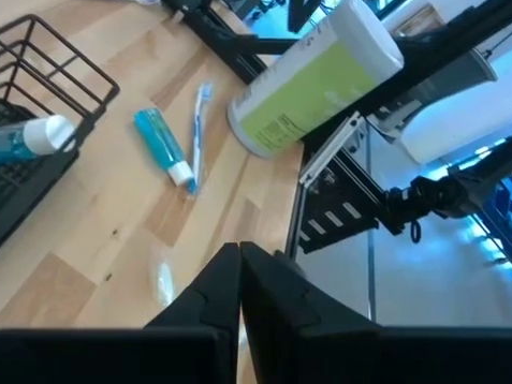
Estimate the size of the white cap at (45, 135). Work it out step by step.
Real size ~ 2.9 cm
Edge pixels: (25, 140), (74, 129)
Size in pixels = sqrt((74 - 25)**2 + (140 - 129)**2) = 50 px
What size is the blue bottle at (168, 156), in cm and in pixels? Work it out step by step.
Real size ~ 9.1 cm
Edge pixels: (142, 110), (184, 183)
Size in pixels = sqrt((184 - 142)**2 + (183 - 110)**2) = 84 px
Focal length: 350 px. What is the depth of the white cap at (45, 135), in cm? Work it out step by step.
Depth = focal length * real size / size in pixels = 350 * 2.9 / 50 = 20.3 cm
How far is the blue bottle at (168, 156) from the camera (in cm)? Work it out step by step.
Depth = focal length * real size / size in pixels = 350 * 9.1 / 84 = 37.9 cm
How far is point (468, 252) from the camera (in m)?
3.875
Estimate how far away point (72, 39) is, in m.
0.386
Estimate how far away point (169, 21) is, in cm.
53.3
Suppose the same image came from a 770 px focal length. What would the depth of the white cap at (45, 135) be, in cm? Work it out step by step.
Depth = focal length * real size / size in pixels = 770 * 2.9 / 50 = 44.7 cm
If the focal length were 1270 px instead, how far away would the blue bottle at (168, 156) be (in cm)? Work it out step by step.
Depth = focal length * real size / size in pixels = 1270 * 9.1 / 84 = 137.6 cm
